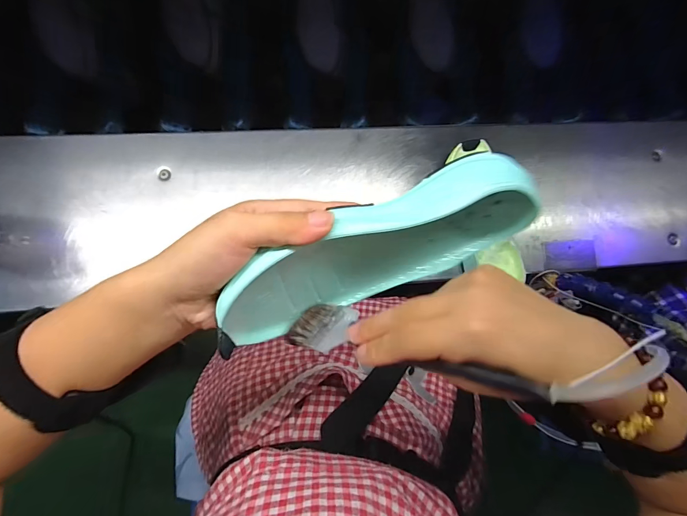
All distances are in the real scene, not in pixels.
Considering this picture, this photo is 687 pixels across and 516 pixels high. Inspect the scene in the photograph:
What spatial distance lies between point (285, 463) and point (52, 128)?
62.1 centimetres

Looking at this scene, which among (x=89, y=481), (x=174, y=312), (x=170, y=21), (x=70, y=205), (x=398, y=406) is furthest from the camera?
(x=170, y=21)

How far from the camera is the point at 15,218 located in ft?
1.597

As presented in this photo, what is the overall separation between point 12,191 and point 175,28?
0.326 metres

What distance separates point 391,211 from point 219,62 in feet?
1.652

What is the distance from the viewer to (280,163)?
0.522 metres

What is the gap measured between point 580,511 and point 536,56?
0.696m

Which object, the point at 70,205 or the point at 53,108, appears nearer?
the point at 70,205

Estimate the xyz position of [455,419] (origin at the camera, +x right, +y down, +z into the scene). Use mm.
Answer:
(132, 188, 414)

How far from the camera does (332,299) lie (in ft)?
0.890

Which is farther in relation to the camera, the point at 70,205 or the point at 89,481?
the point at 70,205

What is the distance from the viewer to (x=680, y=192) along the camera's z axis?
1.923 feet

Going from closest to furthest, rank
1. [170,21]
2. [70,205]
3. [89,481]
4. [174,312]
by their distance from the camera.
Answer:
1. [174,312]
2. [89,481]
3. [70,205]
4. [170,21]

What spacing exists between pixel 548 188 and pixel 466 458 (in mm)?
425

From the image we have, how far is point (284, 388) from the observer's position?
0.384 m

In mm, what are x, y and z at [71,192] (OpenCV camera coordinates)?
(-368, -90, 495)

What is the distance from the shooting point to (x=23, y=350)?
0.200 m

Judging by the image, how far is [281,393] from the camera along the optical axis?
37.9 cm

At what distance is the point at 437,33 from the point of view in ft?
1.937

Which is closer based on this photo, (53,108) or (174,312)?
(174,312)

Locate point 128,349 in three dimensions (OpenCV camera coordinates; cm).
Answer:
(-12.0, 5.1, 20.4)

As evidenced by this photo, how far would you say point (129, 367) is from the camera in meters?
0.214

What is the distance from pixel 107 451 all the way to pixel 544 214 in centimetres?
68.8
